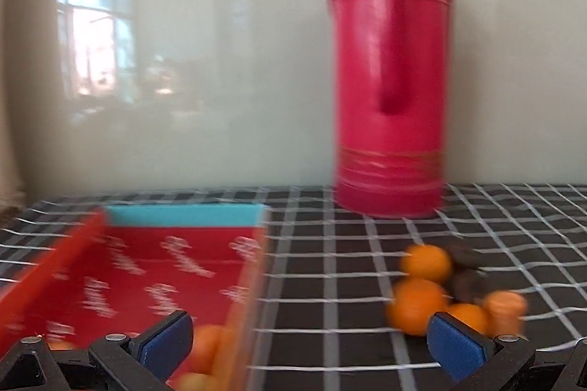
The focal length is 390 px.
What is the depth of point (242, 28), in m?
0.500
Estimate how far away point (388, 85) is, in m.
0.373
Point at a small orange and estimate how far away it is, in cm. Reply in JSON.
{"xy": [429, 263], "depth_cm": 29.0}
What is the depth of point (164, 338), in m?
0.110
